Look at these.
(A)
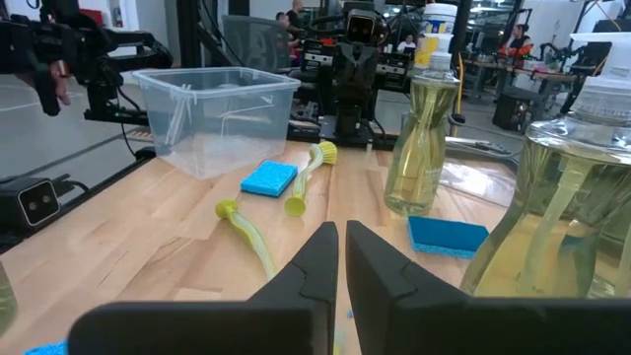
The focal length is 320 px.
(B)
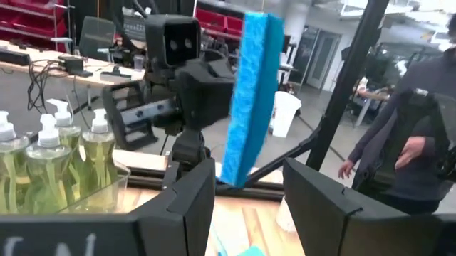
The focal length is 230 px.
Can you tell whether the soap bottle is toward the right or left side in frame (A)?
right
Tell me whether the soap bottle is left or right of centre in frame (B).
left
